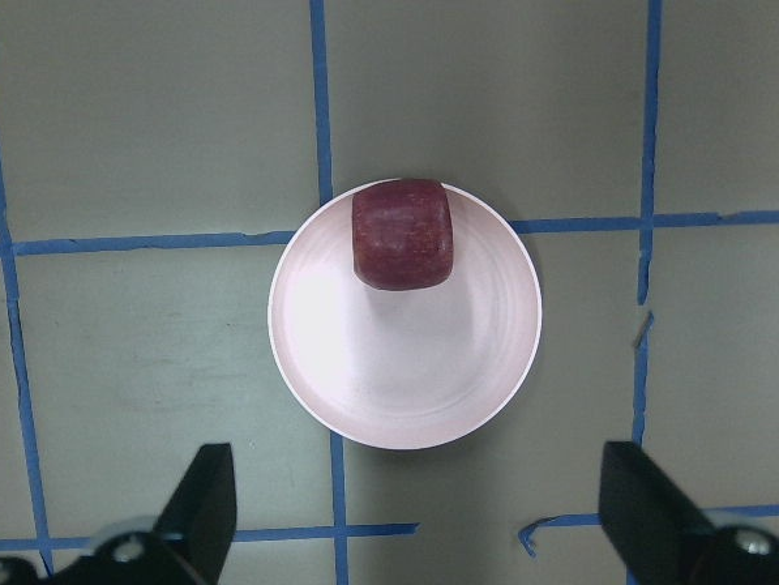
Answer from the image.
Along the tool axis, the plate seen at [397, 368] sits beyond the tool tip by 300 millimetres.
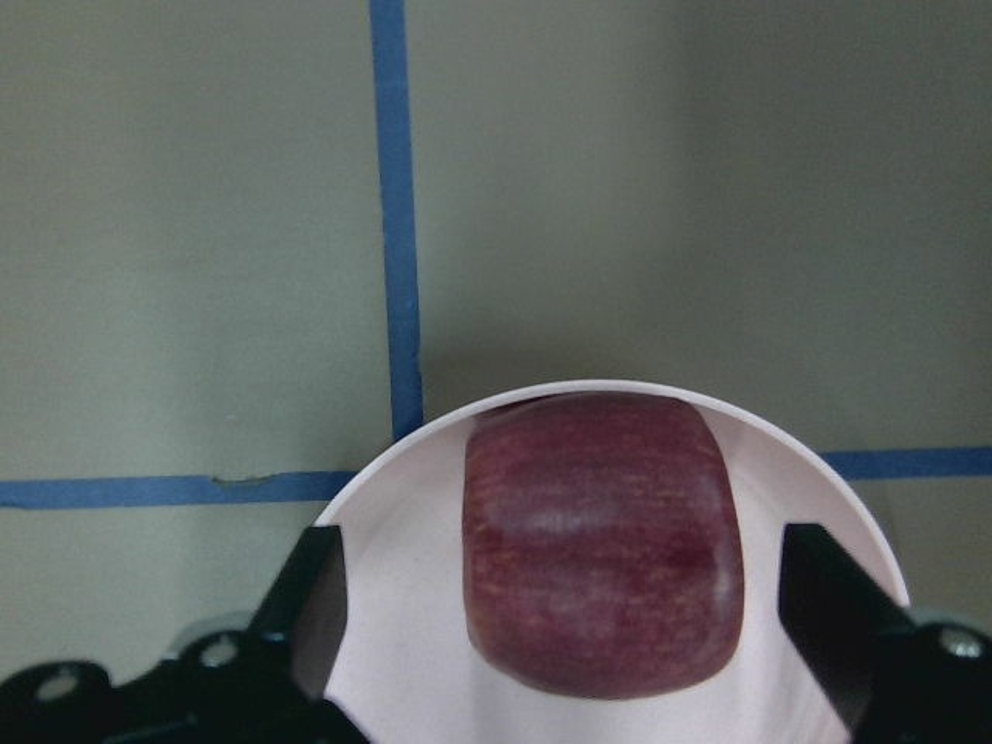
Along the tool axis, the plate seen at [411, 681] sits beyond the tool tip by 64 millimetres.
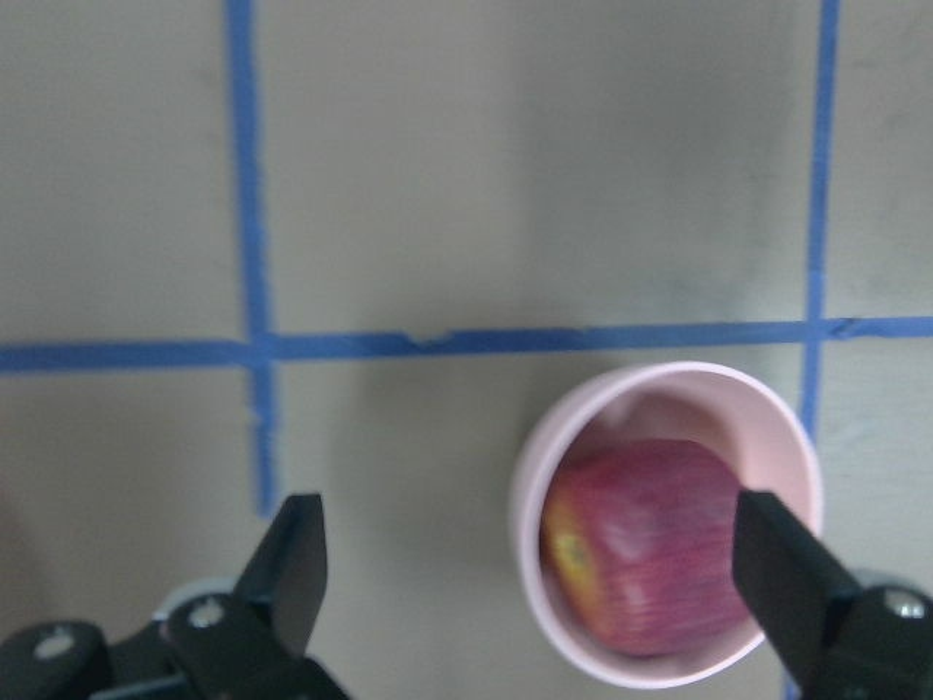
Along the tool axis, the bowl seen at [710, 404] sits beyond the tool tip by 125 millimetres.
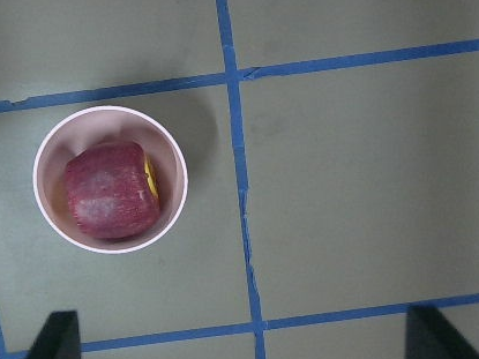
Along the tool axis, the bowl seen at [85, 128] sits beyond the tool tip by 301 millimetres.
